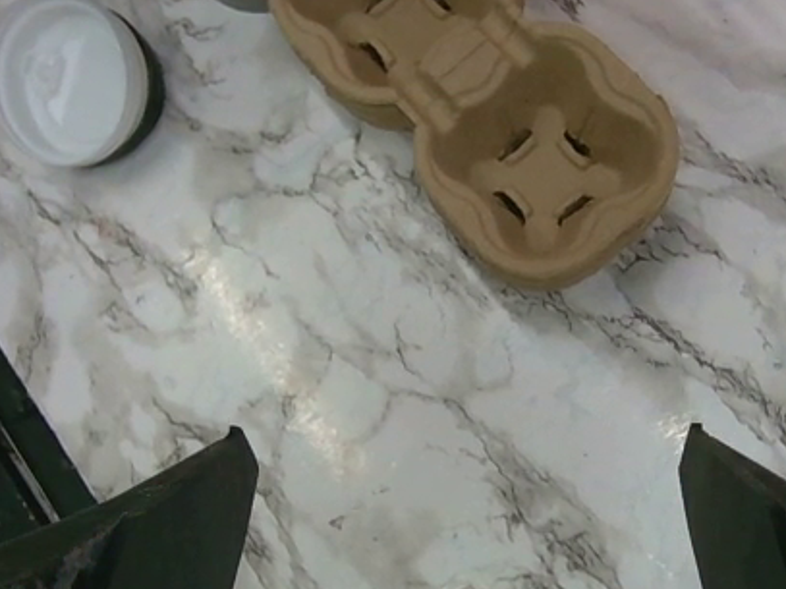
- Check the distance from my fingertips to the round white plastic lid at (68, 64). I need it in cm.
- 40.1 cm
